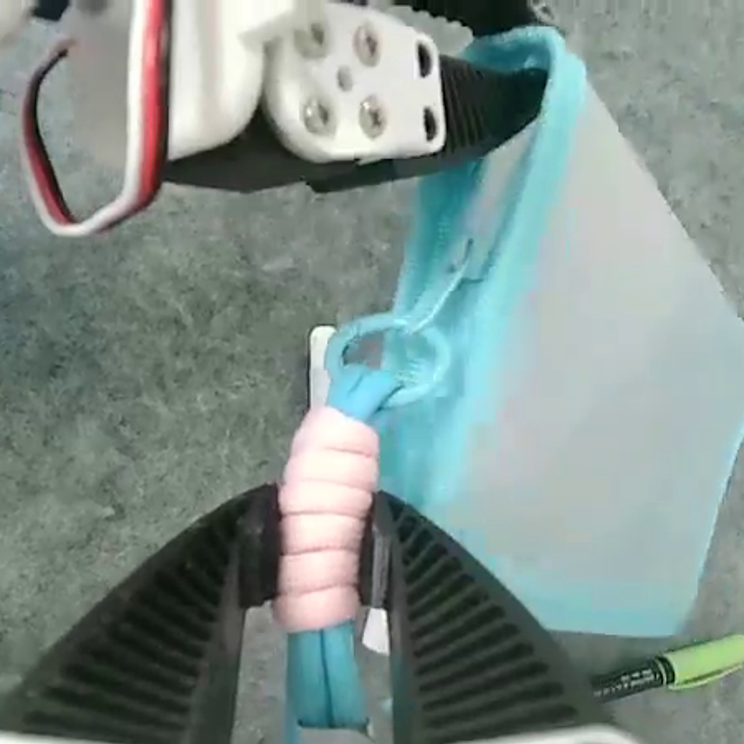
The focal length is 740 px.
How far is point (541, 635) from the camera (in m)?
0.096
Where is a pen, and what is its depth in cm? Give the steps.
Position in the image: (685, 667)
Endpoints: (668, 650), (678, 688)
Span in pixels = √((678 − 668)² + (688 − 650)²) = 39 px
True span ≈ 1.6 cm
Depth = focal length × true span / span in pixels = 740 × 1.6 / 39 = 30.4 cm
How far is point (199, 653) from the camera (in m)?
0.093
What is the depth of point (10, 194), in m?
0.271
